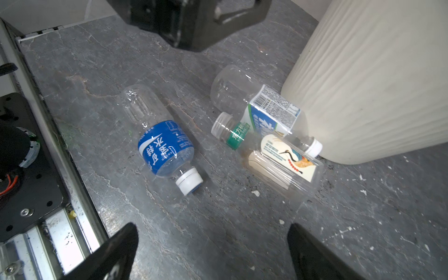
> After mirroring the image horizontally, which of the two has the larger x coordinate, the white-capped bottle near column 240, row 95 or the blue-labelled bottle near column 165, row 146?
the blue-labelled bottle
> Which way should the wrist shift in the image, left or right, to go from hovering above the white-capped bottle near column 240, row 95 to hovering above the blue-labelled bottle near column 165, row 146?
left
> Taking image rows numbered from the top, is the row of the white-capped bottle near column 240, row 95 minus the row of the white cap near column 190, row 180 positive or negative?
negative
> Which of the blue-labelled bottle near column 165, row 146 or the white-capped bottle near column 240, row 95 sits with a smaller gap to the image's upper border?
the white-capped bottle
